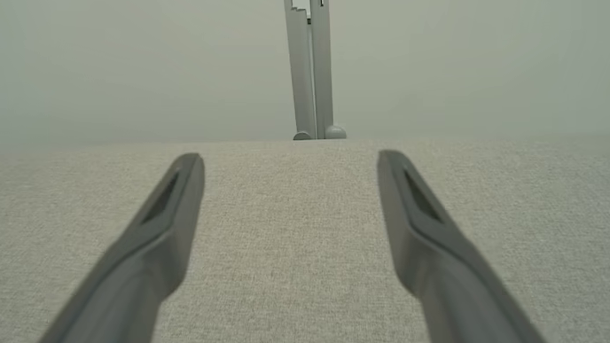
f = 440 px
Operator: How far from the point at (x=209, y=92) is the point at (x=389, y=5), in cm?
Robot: 35.6cm
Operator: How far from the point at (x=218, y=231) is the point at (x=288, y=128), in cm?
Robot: 49.9cm
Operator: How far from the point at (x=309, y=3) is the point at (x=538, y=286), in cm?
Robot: 57.3cm
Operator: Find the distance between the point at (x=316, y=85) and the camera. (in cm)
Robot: 79.4cm
